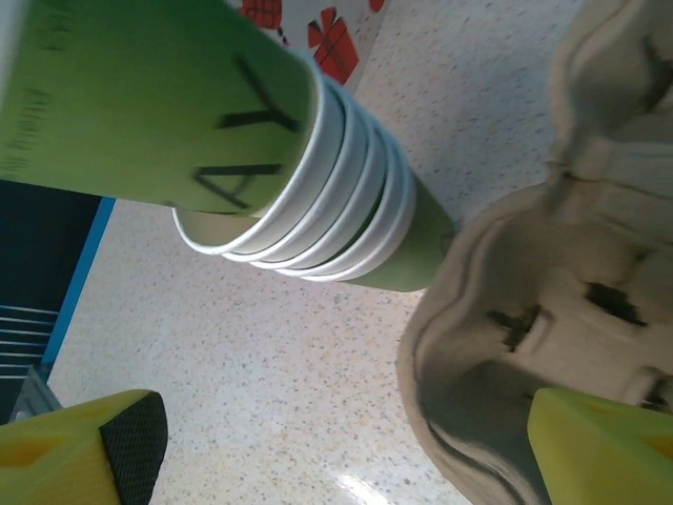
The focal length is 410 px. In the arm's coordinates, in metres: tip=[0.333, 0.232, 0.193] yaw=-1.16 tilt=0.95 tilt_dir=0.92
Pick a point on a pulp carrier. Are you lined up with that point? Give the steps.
Pulp carrier: pixel (526, 305)
Spot straight below the gripper: (456, 404)
Error right in the picture ≈ 0.025 m
Error up in the picture ≈ 0.036 m
Picture right, in the arm's axes = (cos(yaw), sin(yaw)) = (cos(-1.16), sin(-1.16)) = (0.399, -0.917)
Picture up, in the arm's axes = (-sin(yaw), cos(yaw)) = (0.917, 0.399)
Move = error right × picture right + error up × picture up = 0.025 × (0.399, -0.917) + 0.036 × (0.917, 0.399) = (0.043, -0.009) m
New position = tip + move = (0.333, 0.232) + (0.043, -0.009) = (0.376, 0.223) m
Length of the move = √(0.043² + (-0.009)²) = 0.044 m
Lined up (within 0.02 m)? 0.044 ≥ 0.02, so no
